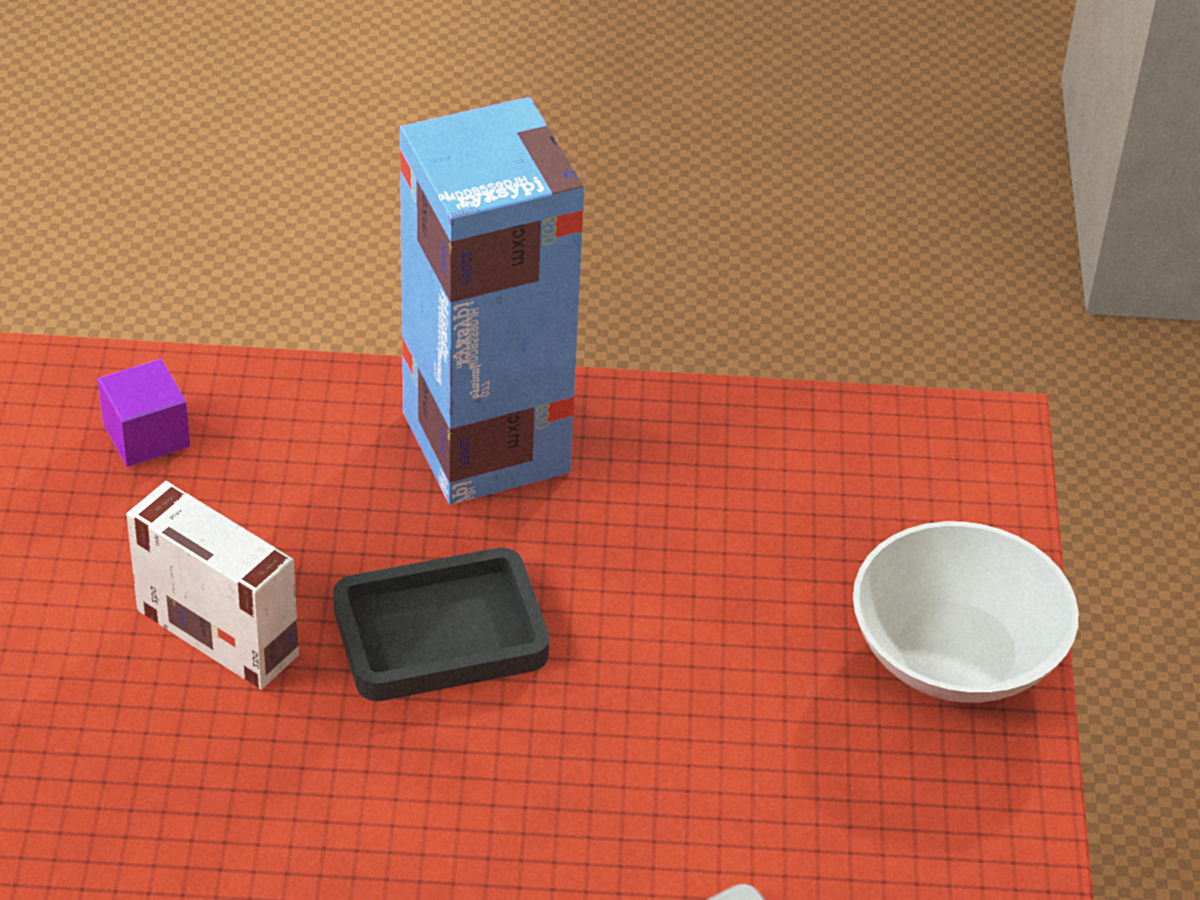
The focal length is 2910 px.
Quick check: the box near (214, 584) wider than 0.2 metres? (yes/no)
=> no
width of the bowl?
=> approx. 0.11 metres
